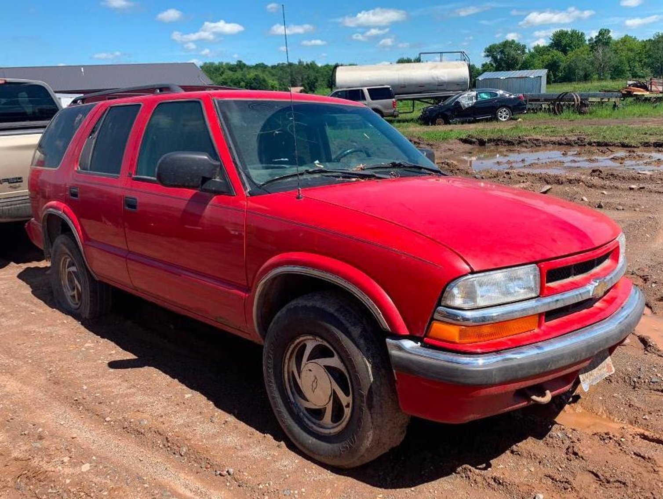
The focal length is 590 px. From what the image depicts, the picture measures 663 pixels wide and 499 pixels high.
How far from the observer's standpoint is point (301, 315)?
2.96 m

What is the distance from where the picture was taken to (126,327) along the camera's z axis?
5191 millimetres

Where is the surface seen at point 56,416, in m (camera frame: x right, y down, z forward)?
(-1.69, 1.02, 3.65)

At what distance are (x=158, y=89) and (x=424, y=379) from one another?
3710 millimetres

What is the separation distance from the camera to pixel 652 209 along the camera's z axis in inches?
343

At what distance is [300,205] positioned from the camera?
3.12 m

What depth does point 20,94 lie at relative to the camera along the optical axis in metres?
8.06

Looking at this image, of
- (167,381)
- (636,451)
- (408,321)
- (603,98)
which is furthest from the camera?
(603,98)

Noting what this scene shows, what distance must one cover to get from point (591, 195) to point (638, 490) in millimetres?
8065

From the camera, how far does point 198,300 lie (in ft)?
12.2

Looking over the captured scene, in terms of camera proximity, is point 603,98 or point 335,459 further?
point 603,98

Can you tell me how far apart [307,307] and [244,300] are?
562 millimetres

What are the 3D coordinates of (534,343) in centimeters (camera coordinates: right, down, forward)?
(88, 41, 258)

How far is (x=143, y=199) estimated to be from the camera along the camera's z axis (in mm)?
4008

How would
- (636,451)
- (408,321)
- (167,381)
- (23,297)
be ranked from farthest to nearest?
(23,297), (167,381), (636,451), (408,321)

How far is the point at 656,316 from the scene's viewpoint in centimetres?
494

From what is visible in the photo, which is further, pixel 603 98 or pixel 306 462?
pixel 603 98

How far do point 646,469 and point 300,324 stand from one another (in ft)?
6.09

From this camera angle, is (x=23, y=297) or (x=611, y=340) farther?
(x=23, y=297)

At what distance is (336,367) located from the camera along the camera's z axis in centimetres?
292

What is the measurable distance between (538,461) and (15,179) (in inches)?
251

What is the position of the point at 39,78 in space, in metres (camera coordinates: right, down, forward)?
(-18.58, -10.87, 37.84)

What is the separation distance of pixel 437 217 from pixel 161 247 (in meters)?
1.96
